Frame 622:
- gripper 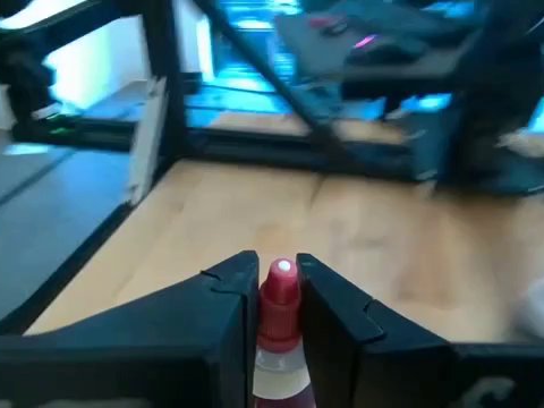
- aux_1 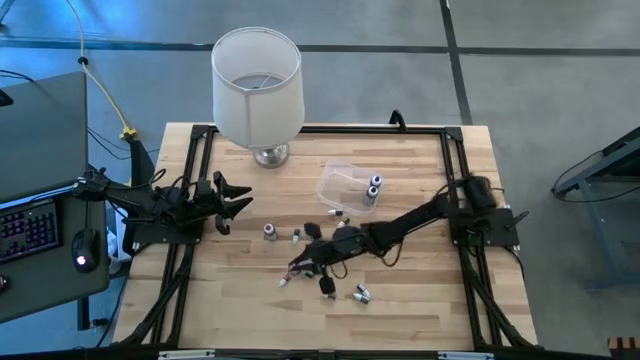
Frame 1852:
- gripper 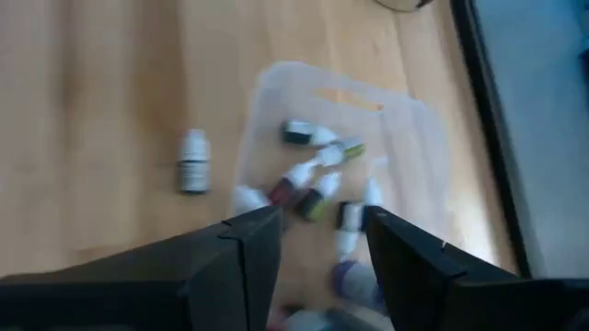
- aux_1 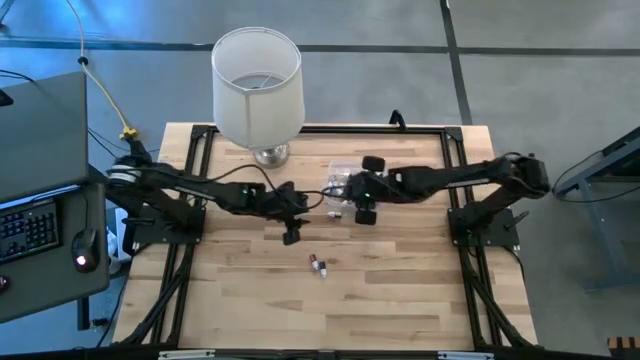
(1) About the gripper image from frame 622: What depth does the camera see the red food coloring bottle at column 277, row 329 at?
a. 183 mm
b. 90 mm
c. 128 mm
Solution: b. 90 mm
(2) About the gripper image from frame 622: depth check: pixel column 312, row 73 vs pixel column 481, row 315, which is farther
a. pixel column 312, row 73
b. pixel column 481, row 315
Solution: a. pixel column 312, row 73
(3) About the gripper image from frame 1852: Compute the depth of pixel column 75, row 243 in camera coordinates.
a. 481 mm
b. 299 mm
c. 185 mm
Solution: c. 185 mm
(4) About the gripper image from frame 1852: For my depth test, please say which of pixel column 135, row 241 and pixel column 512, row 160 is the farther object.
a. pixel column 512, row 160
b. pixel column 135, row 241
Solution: a. pixel column 512, row 160
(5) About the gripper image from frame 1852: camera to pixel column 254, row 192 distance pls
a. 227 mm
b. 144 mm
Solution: a. 227 mm
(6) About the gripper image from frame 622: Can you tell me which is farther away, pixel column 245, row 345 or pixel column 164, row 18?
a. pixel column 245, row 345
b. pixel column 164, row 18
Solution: b. pixel column 164, row 18
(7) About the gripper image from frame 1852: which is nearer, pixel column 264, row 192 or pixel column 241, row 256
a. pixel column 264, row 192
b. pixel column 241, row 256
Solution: b. pixel column 241, row 256
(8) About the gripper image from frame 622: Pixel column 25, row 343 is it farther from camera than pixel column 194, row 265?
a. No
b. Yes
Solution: a. No
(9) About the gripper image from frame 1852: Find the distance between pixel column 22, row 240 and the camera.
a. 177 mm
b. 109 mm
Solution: a. 177 mm
